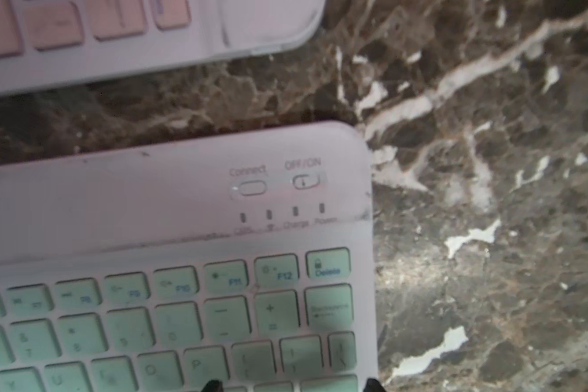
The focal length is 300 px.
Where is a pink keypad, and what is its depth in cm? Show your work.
Position in the image: (52, 20)
Edges: (27, 30), (80, 20)
Size in the image = √((80 - 27)² + (30 - 20)²) = 54 px
True size ≈ 1.6 cm
Distance = focal length × true size / size in the image = 300 × 1.6 / 54 = 8.9 cm
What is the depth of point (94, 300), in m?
0.106
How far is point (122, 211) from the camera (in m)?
0.099
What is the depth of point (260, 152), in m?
0.093
